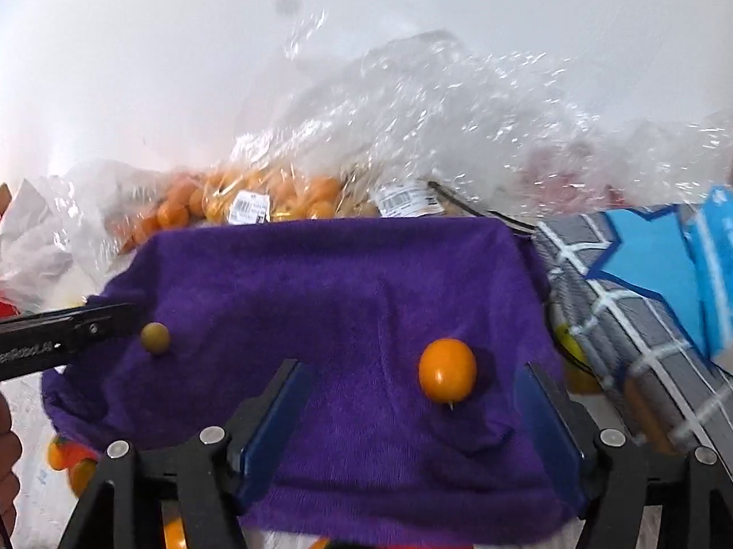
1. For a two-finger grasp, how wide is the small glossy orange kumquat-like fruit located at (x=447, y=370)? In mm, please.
32 mm.
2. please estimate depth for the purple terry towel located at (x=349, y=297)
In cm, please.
25.3 cm.
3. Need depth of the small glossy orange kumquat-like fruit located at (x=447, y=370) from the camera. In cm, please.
17.6 cm.
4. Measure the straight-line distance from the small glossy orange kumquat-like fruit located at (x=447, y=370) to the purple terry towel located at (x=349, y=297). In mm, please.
106 mm.
